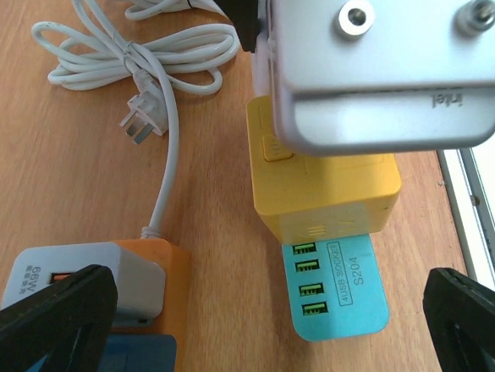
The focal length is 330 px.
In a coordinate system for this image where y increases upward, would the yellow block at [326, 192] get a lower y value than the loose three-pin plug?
yes
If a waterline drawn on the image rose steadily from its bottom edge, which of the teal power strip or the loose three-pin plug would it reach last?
the loose three-pin plug
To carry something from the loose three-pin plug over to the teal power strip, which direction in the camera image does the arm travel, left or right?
right
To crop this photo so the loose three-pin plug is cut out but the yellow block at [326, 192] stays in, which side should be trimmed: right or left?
left
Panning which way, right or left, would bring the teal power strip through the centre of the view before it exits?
right
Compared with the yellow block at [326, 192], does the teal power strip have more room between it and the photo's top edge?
yes
